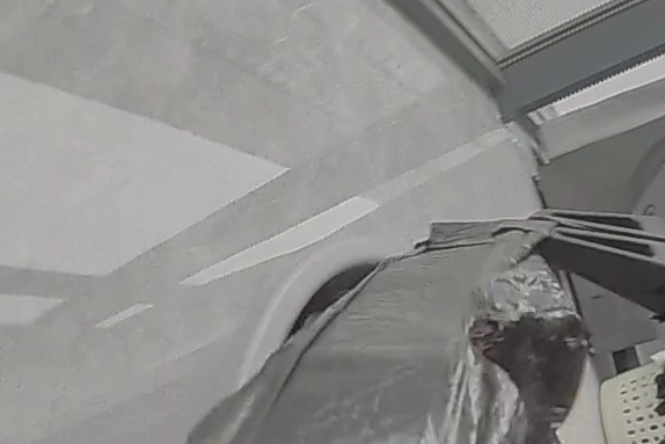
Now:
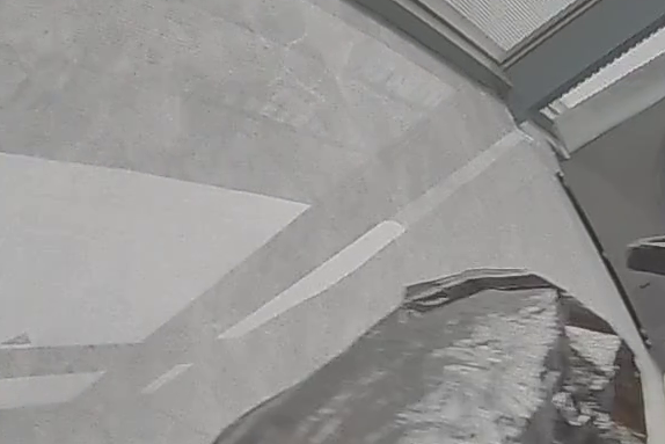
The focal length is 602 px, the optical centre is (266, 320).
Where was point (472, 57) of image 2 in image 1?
[470, 51]
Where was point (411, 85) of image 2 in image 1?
[408, 67]
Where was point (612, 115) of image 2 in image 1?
[595, 130]
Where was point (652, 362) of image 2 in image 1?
[592, 367]
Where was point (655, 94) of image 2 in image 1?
[641, 118]
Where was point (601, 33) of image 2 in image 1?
[601, 50]
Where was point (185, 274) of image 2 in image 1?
[170, 202]
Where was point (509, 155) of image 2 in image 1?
[490, 152]
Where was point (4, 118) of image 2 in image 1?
[29, 35]
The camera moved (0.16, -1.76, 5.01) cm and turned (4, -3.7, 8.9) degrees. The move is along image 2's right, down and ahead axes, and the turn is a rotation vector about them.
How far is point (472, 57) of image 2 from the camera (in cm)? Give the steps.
Match in image 1: (470, 51)
Lens distortion: too large to triangulate
Depth by eye ≈ 135.3 cm
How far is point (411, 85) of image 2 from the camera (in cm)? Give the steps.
Match in image 1: (408, 67)
Lens distortion: too large to triangulate
Depth by eye ≈ 104.0 cm
